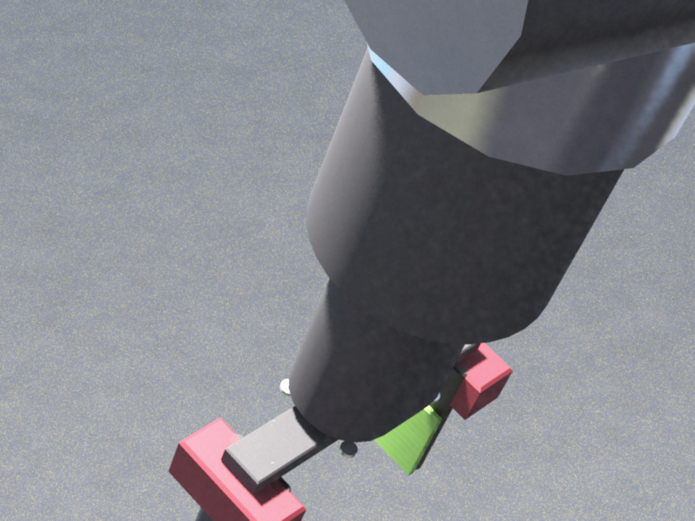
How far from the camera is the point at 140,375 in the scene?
2538 mm

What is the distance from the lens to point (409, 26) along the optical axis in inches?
13.67

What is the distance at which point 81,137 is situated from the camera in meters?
3.148

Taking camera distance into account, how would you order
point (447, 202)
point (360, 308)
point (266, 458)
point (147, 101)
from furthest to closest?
point (147, 101) > point (266, 458) > point (360, 308) > point (447, 202)

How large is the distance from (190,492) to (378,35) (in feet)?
0.549

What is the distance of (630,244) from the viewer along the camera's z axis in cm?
283.4

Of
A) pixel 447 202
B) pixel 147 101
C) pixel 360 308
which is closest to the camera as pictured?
pixel 447 202

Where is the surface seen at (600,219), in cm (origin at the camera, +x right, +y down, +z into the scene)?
(41.5, -6.7, 290.1)

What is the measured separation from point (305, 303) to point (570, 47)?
2.375 m

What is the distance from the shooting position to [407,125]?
15.32 inches

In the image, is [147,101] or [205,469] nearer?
[205,469]

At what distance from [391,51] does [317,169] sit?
8.834 feet

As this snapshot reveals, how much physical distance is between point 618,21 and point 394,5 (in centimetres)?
5.1

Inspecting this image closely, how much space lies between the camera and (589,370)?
2544mm

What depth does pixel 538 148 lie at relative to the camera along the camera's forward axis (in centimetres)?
37.1

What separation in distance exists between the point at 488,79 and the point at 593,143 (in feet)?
0.179

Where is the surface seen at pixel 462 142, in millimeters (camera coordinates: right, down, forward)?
(25, -25, 382)

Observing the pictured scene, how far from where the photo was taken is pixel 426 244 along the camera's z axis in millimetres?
404

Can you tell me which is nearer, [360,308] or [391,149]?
[391,149]

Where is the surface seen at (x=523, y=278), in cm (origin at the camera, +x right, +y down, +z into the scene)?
(4.1, 0.4, 41.4)

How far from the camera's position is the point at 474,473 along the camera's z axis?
7.699 ft

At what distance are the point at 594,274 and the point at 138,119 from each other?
0.926 meters

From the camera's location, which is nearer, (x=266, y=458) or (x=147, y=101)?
(x=266, y=458)
